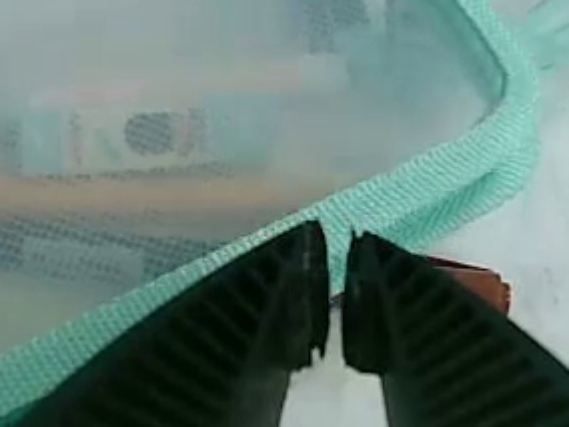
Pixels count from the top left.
Input: Depth to the labelled white tube located at (123, 131), please. Give it in centimeters.
Output: 22.7 cm
Input: What is the distance between pixel (49, 249) and the stationery located at (83, 171), measured point to point? Give it in centimeters.
Output: 2.2 cm
Input: Distance of the stationery located at (83, 171) from the lens? Give it in centimeters.
Output: 22.9 cm
Input: If you measured straight from the labelled white tube located at (123, 131) to pixel (149, 47) with a ruler, what would you get? Give it in centimeters.
Output: 2.5 cm
Input: Between the wooden pencil located at (23, 195) and pixel (215, 185), how far is it? Give it in centimeters.
Output: 4.7 cm
Input: Based on this photo, what's the distance between pixel (259, 1) and pixel (293, 67)? Give it in centimeters.
Output: 2.6 cm
Input: What's the camera depth reading for the wooden pencil located at (23, 195)? Give it in centimeters.
Output: 22.7 cm
